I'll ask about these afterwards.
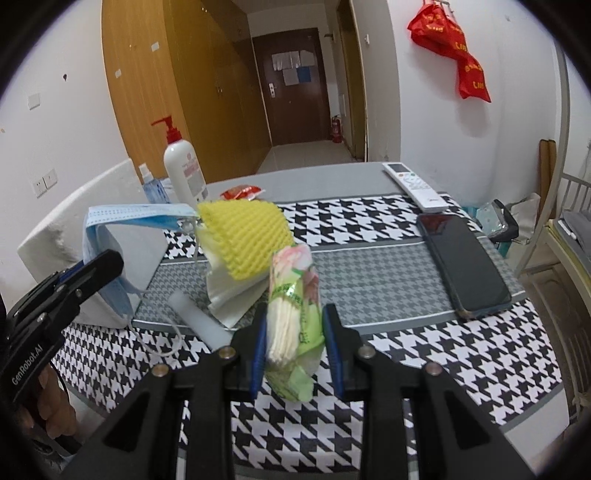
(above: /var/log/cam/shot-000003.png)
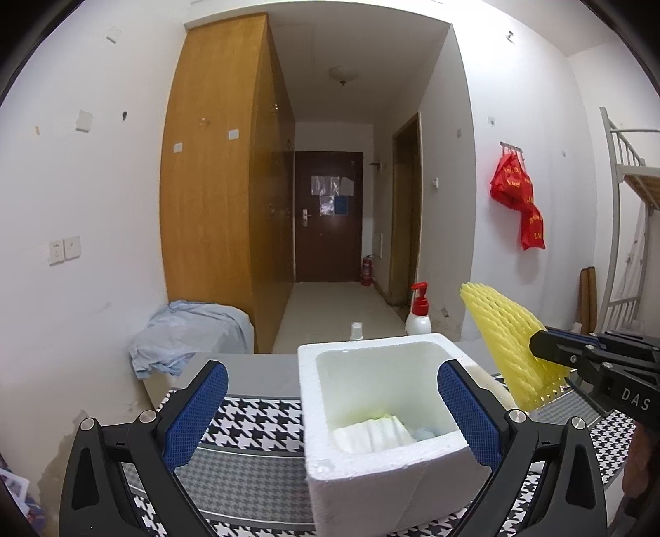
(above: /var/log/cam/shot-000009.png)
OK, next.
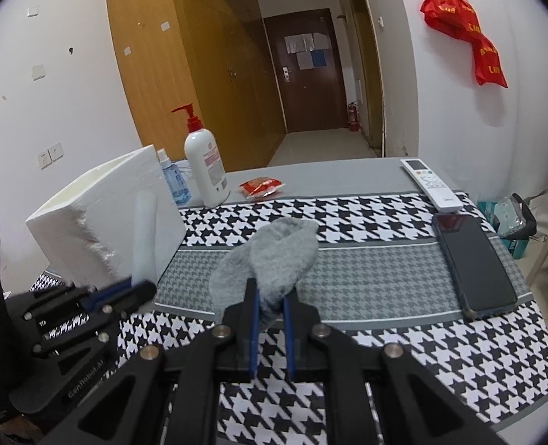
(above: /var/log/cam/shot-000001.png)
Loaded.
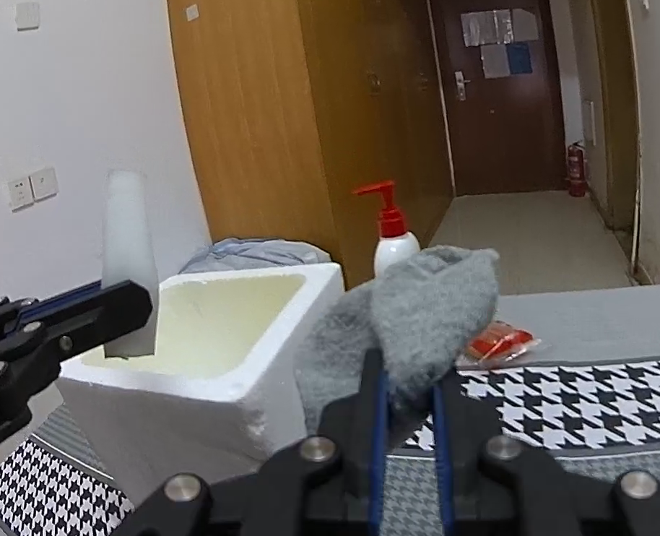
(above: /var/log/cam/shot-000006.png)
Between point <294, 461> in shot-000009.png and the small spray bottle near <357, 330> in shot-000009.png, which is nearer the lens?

point <294, 461> in shot-000009.png

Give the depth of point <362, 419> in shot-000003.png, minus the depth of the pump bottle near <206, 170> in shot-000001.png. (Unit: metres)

-0.276

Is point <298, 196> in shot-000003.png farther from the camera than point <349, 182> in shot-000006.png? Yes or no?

no

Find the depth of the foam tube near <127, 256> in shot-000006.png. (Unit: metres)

0.165

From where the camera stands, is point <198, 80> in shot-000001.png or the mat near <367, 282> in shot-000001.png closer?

mat near <367, 282> in shot-000001.png

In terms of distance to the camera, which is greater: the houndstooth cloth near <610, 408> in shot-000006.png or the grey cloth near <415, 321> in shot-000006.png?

houndstooth cloth

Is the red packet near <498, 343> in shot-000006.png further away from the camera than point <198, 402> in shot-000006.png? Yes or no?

yes

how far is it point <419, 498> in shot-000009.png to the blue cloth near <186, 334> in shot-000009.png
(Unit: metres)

1.219

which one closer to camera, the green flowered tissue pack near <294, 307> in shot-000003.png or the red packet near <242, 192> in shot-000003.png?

green flowered tissue pack

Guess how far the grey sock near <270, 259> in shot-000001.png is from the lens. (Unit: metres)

0.115

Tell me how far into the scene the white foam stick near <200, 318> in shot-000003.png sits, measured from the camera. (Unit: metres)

0.205

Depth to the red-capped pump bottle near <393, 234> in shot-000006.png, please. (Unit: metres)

0.424

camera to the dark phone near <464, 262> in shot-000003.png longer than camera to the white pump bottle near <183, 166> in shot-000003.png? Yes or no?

no

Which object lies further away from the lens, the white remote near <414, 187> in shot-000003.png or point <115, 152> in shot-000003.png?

point <115, 152> in shot-000003.png

